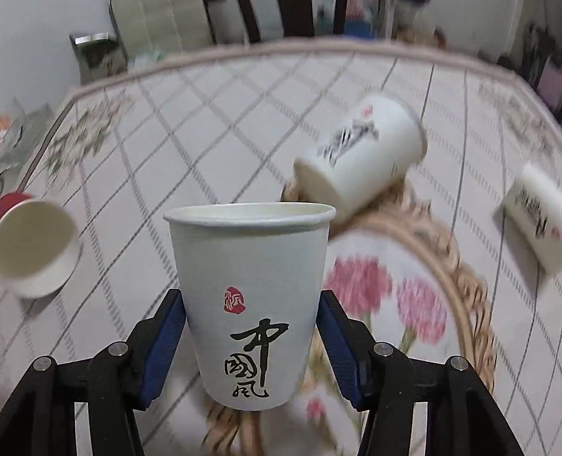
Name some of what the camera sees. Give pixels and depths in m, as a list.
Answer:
- white paper cup (247, 278): 0.080 m

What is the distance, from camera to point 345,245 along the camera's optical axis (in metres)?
0.20

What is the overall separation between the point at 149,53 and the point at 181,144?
3.015 ft

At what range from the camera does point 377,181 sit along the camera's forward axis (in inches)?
7.39

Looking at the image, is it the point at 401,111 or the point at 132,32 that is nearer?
the point at 401,111

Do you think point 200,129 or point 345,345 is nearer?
point 345,345

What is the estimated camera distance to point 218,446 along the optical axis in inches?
5.22

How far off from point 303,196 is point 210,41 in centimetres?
105.8

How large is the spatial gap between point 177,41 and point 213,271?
3.940 ft

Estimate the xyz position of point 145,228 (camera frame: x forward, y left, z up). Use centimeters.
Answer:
(21.4, 11.5, -0.1)

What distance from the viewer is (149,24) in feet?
2.65

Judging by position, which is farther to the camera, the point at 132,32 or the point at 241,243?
the point at 132,32

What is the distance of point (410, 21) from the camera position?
4.361 feet

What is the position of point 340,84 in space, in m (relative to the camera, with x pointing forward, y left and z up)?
(0.300, -0.078, 0.176)

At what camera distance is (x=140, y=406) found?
0.180 ft

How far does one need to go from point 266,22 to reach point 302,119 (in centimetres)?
202.2

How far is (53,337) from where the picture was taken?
0.16 meters

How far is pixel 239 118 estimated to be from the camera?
0.27 metres
